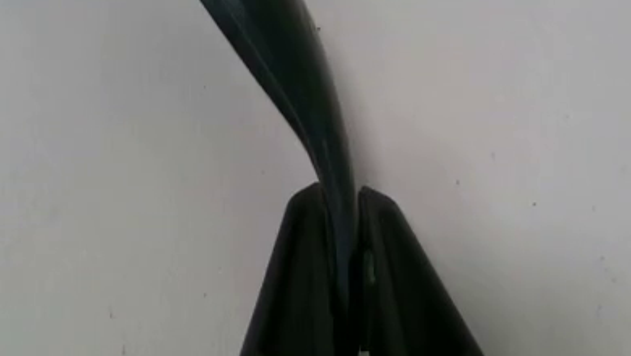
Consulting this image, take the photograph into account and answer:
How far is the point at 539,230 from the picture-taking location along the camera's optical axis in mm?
133

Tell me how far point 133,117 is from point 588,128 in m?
0.118

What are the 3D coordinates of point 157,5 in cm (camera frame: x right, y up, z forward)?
(-4.1, 4.5, 14.0)

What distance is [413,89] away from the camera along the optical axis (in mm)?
140

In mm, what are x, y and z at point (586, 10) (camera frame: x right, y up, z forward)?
(75, 46, 151)

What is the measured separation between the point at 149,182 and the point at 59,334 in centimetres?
4.1

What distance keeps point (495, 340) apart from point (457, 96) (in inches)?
2.47

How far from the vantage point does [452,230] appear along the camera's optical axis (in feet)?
0.431

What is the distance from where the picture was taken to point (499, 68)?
144 millimetres

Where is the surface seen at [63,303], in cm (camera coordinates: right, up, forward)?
(-5.9, -2.9, 11.9)

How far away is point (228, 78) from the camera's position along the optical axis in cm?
13.7

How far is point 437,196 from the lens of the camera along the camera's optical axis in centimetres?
13.3

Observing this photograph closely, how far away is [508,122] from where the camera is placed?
14.0cm

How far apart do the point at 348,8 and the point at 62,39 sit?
74 millimetres

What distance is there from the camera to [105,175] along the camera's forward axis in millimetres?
128

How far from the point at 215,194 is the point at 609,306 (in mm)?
101

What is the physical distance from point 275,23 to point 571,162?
0.285 feet

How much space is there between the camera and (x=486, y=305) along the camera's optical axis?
0.127 meters

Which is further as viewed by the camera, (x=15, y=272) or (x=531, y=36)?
(x=531, y=36)

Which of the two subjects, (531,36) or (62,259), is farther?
(531,36)
